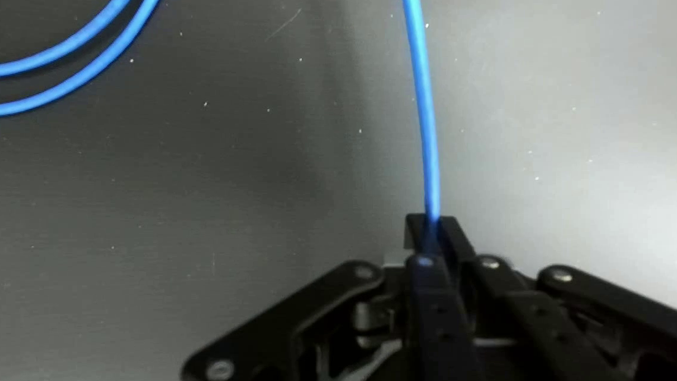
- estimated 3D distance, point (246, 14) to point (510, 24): 13.9 cm.
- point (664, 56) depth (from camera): 22.2 cm.
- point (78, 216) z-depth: 25.4 cm.
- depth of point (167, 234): 25.1 cm.
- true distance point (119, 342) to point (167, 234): 7.2 cm.
